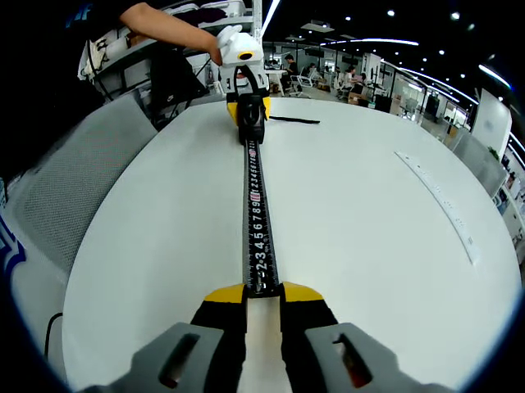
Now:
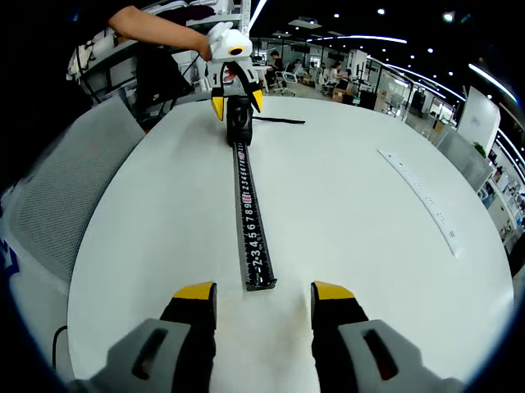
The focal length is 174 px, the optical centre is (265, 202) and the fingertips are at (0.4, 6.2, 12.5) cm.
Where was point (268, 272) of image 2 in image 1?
[273, 277]
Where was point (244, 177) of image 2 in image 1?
[253, 174]
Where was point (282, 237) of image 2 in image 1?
[292, 239]
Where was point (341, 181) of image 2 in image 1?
[358, 182]
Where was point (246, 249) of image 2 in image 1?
[250, 250]
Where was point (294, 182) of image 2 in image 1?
[307, 182]
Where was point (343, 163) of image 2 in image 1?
[359, 164]
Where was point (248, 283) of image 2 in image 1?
[249, 289]
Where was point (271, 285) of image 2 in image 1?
[275, 292]
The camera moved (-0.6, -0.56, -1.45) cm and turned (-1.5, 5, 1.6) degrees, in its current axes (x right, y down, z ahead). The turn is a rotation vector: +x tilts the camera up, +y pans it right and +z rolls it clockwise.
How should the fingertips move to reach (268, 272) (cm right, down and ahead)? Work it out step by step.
In image 1: (273, 277)
Lens distortion: small
With the camera's turn undone = (273, 277) rotated by (1.5, -5, -1.6) degrees = (260, 272)
Parallax in x = 260 - 268 = -8 px, too small to triangulate
Depth by eye ≈ 13.5 cm
Right of the camera ≈ 0.3 cm
Down from the camera ≈ 5.8 cm
Offset = (right, down, depth) - fingertips = (0.3, 5.8, 13.5) - (0.4, 6.2, 12.5) = (-0.1, -0.4, 1.0) cm
Is that point where the fingertips would close? maybe
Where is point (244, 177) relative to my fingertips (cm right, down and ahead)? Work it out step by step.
In image 1: (253, 174)
Lens distortion: small
With the camera's turn undone = (253, 174) rotated by (1.5, -5, -1.6) degrees = (237, 170)
Parallax in x = 237 - 244 = -7 px, too small to triangulate
Depth by eye ≈ 22.5 cm
Right of the camera = (x - centre x) × depth / focal length = (244 - 265) × 22.5 / 174 = -2.7 cm
Down from the camera = (y - centre y) × depth / focal length = (177 - 202) × 22.5 / 174 = -3.2 cm
Offset = (right, down, depth) - fingertips = (-2.7, -3.2, 22.5) - (0.4, 6.2, 12.5) = (-3.1, -9.4, 10.0) cm
Is that point where the fingertips would close? no
